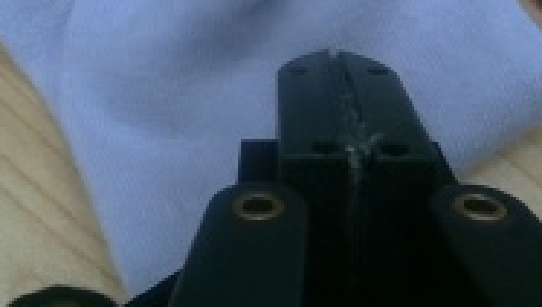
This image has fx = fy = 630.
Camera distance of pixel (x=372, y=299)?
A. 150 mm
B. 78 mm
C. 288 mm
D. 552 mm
B. 78 mm
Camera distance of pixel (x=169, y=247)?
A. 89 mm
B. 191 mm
A. 89 mm
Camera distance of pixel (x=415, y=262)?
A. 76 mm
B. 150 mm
A. 76 mm
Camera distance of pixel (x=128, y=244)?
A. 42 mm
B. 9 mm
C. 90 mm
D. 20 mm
C. 90 mm
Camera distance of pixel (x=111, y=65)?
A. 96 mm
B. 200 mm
A. 96 mm
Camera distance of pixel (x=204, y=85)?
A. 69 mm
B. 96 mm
B. 96 mm
